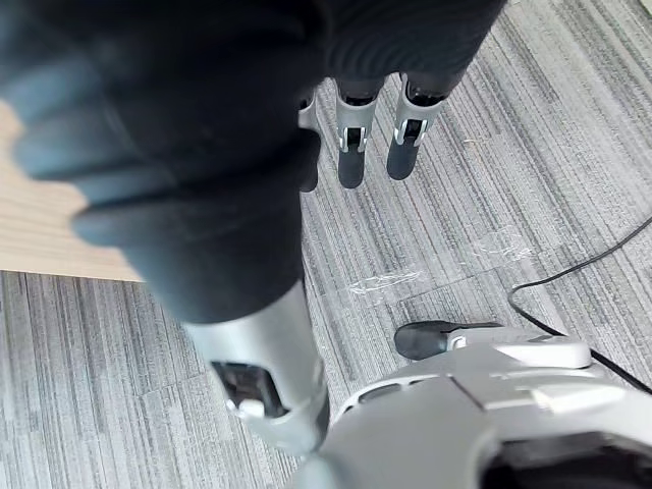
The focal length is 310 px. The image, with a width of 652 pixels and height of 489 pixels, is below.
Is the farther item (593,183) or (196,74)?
(593,183)

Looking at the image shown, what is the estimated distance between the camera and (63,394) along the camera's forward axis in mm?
832

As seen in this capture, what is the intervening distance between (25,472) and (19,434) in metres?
0.104

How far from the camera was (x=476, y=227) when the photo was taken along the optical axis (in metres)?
0.585

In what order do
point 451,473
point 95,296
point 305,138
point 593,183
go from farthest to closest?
1. point 95,296
2. point 593,183
3. point 451,473
4. point 305,138

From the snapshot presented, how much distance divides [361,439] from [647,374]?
64.7cm

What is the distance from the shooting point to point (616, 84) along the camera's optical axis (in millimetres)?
565

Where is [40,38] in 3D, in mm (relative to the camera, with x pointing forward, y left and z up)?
(36, 33, 26)

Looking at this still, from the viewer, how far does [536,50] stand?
61.3cm

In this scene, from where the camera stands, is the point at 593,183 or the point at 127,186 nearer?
the point at 127,186

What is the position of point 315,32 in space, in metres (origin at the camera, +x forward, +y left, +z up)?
(0.054, 0.000, 0.039)

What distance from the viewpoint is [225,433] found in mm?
668

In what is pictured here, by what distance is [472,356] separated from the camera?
24.5 centimetres

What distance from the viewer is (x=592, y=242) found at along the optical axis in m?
0.536

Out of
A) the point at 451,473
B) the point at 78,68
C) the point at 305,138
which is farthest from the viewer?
the point at 451,473

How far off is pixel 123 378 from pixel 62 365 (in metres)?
0.226

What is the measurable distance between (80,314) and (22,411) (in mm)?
346

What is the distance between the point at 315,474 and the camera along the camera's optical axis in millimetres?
109

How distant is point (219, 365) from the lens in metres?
0.064

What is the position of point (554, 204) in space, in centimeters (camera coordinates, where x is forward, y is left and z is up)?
(56.0, -43.0, 9.2)

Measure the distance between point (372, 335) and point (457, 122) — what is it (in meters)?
0.459

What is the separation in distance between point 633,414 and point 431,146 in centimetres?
58.6

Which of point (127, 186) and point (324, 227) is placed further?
point (324, 227)
